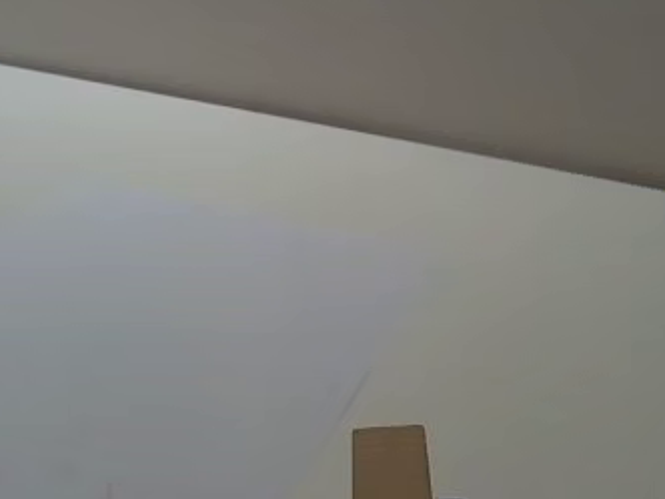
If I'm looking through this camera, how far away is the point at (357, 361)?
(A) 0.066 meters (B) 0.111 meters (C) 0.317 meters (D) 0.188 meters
C
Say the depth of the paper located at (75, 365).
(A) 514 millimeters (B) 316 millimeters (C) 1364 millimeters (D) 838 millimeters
B
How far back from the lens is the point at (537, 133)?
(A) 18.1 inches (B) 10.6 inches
A
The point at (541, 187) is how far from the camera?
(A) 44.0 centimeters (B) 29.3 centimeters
A
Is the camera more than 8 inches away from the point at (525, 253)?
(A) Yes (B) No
A
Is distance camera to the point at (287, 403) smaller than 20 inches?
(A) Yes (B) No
A
